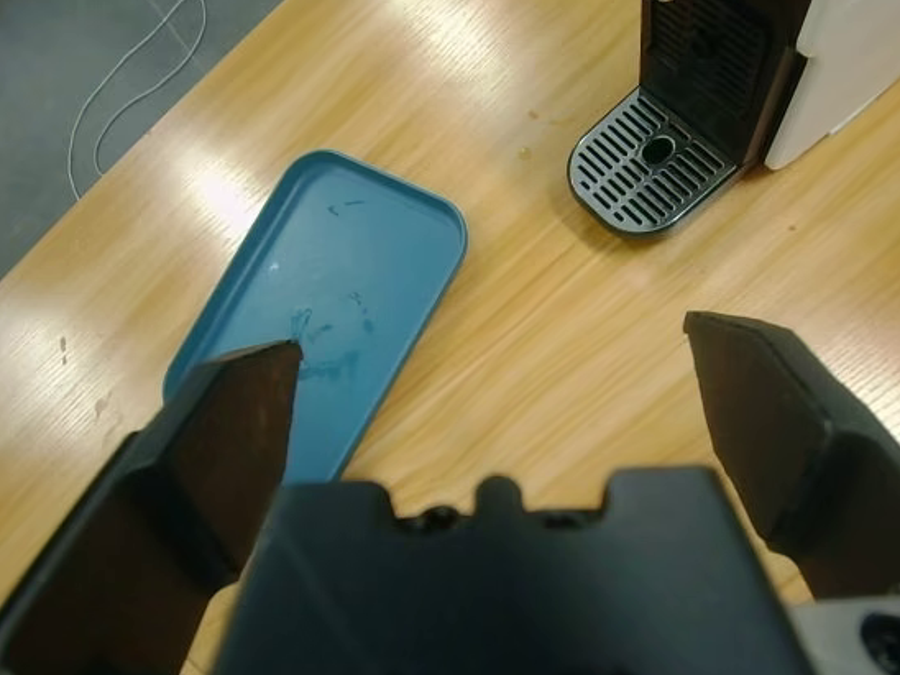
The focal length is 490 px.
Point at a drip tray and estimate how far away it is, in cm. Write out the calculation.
Location: (641, 171)
Edges: (601, 218), (686, 127)
Size in pixels = √((686 - 601)² + (218 - 127)²) = 125 px
Physical size ≈ 7.4 cm
Distance = focal length × physical size / size in pixels = 490 × 7.4 / 125 = 29.0 cm
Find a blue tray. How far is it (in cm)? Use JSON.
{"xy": [348, 255], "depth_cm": 36.7}
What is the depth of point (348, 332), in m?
0.355
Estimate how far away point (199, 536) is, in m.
0.080
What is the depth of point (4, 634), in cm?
5.1
